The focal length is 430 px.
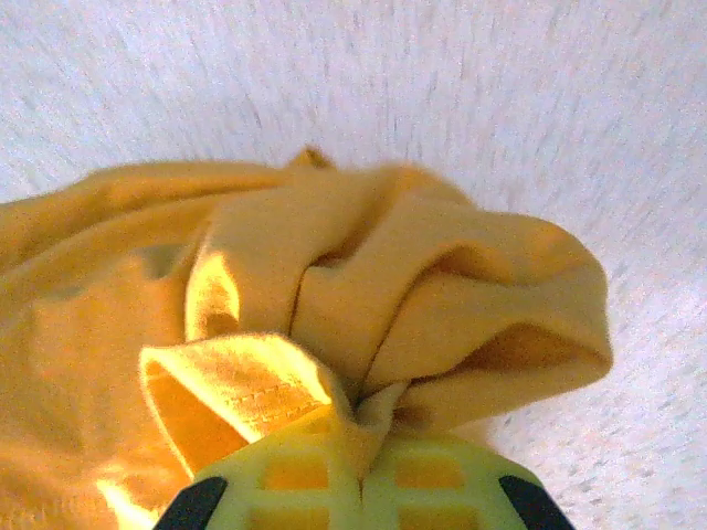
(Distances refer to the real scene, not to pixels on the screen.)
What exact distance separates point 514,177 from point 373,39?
11.5 centimetres

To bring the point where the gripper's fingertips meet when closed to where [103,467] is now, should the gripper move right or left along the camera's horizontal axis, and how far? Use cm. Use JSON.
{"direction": "left", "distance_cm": 9.9}

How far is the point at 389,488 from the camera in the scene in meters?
0.061

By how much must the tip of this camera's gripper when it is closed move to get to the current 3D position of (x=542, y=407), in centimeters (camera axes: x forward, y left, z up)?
(11.8, -9.1, -3.3)

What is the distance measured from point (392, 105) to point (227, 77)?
0.106m

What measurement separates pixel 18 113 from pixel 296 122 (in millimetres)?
201

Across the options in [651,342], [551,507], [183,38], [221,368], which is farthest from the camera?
[183,38]

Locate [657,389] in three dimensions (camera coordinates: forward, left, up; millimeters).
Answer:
(203, -143, -57)

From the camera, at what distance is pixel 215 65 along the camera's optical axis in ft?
0.879

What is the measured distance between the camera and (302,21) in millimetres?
261

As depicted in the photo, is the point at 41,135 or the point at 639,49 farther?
the point at 41,135

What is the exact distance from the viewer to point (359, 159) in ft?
0.798

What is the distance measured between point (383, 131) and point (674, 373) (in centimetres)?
18.9

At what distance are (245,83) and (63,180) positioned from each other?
0.136 meters

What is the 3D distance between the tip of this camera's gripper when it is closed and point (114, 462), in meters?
0.125

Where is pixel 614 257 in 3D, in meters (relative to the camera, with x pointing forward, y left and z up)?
(0.213, -0.129, 0.006)

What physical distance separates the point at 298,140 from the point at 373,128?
0.044 meters

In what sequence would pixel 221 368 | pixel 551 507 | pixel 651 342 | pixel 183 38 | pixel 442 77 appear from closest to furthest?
pixel 551 507, pixel 221 368, pixel 651 342, pixel 442 77, pixel 183 38

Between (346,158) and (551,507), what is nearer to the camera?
(551,507)

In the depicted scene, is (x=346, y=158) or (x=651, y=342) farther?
(x=346, y=158)

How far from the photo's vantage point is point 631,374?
0.675ft

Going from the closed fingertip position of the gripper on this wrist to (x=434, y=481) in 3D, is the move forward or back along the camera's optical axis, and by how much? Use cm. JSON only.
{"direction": "back", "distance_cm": 2.1}

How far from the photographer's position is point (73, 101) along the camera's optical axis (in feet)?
0.935

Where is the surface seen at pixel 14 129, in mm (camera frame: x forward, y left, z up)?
(291, 231, 95)

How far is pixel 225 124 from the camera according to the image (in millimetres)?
262

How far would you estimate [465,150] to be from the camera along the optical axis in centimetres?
23.3

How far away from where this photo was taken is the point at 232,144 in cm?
25.9
